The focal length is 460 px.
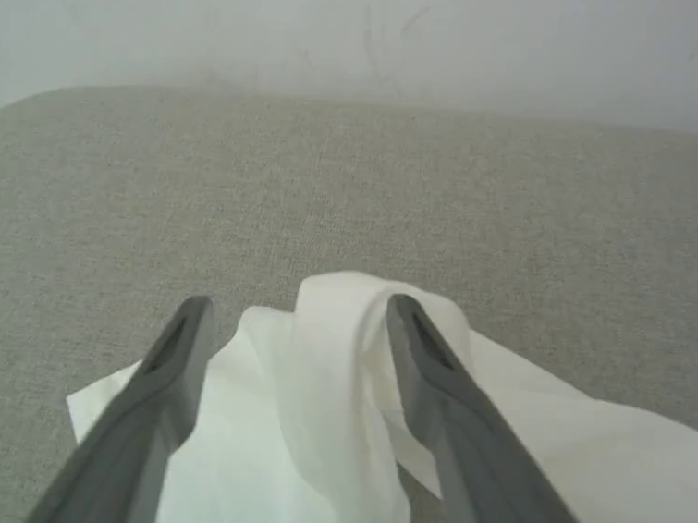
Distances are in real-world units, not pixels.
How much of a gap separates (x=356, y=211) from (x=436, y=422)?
19.0cm

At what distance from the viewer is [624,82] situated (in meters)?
0.387

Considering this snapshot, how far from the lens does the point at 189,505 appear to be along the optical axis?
166mm

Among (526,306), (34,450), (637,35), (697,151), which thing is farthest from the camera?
(637,35)

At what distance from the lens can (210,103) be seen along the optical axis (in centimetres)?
33.6

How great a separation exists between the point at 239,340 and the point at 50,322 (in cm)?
10.0

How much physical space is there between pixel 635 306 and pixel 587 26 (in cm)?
24.7

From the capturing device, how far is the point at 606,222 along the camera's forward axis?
0.259 metres

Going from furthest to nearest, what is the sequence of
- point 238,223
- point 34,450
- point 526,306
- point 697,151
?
1. point 697,151
2. point 238,223
3. point 526,306
4. point 34,450

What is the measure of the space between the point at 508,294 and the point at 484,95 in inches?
10.24

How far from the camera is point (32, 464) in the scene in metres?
0.175

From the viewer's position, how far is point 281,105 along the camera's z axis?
33.3 centimetres

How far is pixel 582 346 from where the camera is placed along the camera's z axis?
0.207 metres

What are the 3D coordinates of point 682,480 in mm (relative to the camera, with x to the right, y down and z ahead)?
(125, 82, 178)

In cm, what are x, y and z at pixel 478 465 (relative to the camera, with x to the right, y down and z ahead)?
(1.8, 2.9, 6.8)

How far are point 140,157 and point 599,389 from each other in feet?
0.947

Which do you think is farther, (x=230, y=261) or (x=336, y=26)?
(x=336, y=26)

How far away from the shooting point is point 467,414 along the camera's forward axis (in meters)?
0.075

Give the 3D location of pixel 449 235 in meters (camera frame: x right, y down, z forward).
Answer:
(0.053, -0.014, 0.249)

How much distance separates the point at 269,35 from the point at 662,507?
41.7cm

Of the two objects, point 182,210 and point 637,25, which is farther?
point 637,25

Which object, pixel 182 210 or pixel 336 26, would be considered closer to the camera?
pixel 182 210

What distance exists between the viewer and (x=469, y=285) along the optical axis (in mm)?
227
